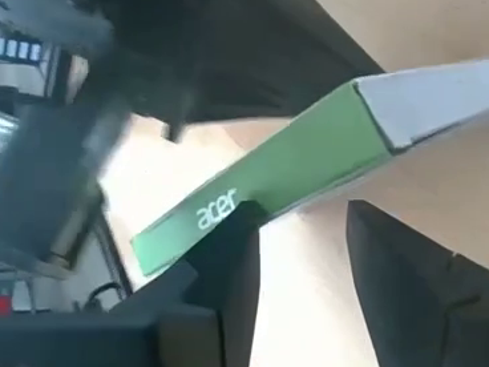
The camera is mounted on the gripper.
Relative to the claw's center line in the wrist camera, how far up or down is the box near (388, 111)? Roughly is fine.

34mm up

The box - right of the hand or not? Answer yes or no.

Yes

